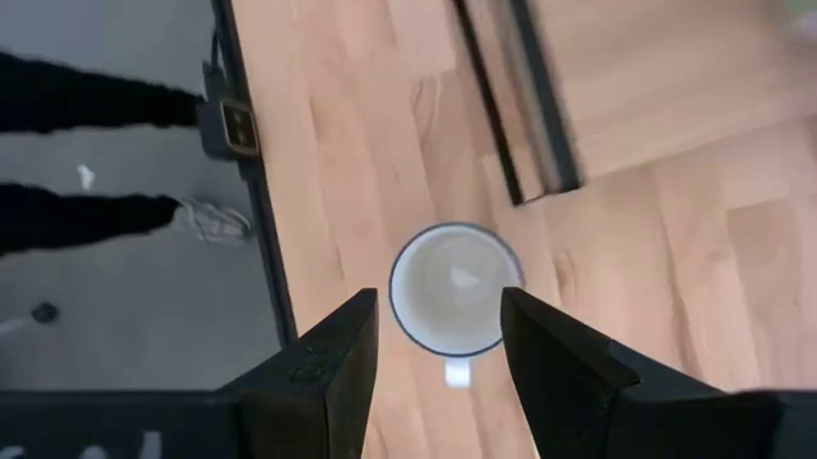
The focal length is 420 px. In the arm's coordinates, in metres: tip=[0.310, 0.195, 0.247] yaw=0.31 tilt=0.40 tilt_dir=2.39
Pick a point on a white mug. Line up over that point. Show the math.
White mug: at (455, 268)
Going straight down, the gripper lands at: (471, 257)
Error right in the image ≈ -0.010 m
Error up in the image ≈ -0.007 m
Image right, in the arm's axes = (cos(yaw), sin(yaw)) = (cos(0.31), sin(0.31)) = (0.952, 0.305)
Image up, in the arm's axes = (-sin(yaw), cos(yaw)) = (-0.305, 0.952)
Move = error right · image right + error up · image up = -0.010 · (0.952, 0.305) + (-0.007) · (-0.305, 0.952) = (-0.007, -0.010) m
Target = tip + move = (0.310, 0.195) + (-0.007, -0.010) = (0.303, 0.185) m
Distance to move = √((-0.007)² + (-0.010)²) = 0.012 m
Lined up before the move (within 0.02 m)? 0.012 < 0.02, so yes
